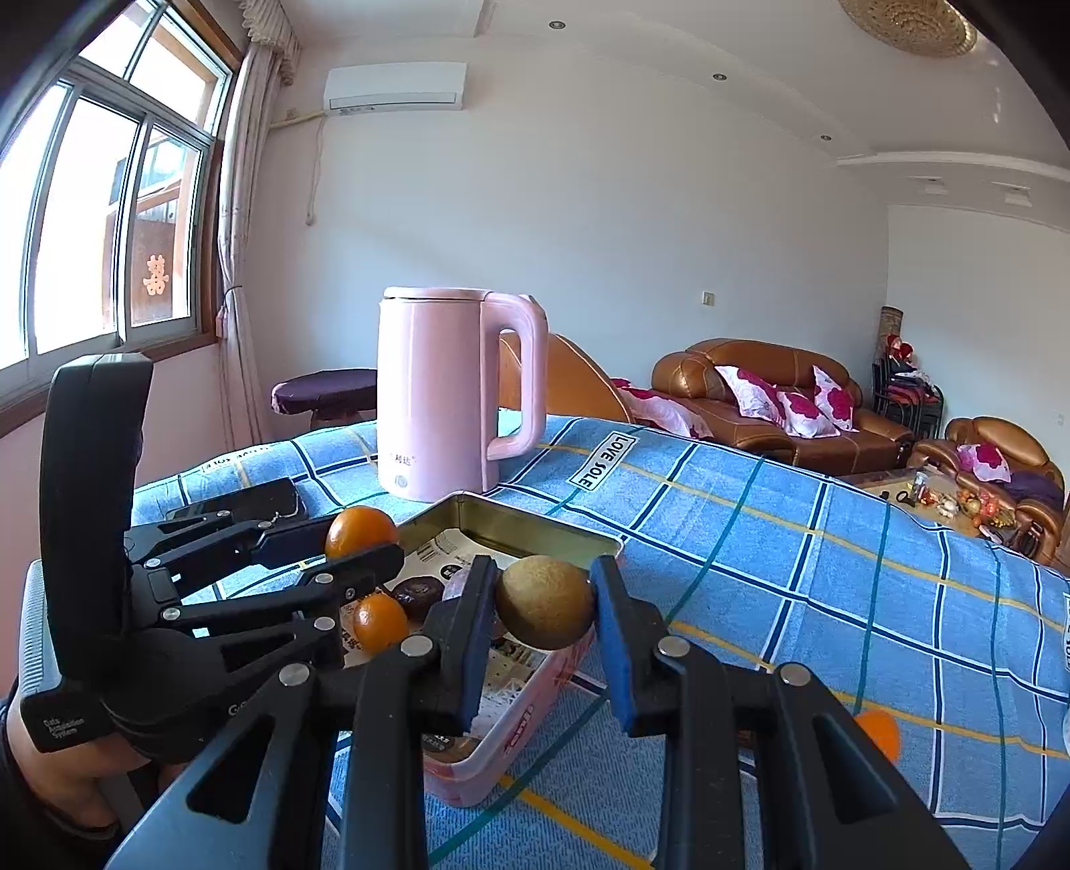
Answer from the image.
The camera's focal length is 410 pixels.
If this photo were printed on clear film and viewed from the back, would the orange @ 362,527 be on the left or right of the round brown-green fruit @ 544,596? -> right
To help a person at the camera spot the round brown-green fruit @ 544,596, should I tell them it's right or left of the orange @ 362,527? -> right
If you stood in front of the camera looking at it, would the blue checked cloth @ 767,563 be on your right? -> no
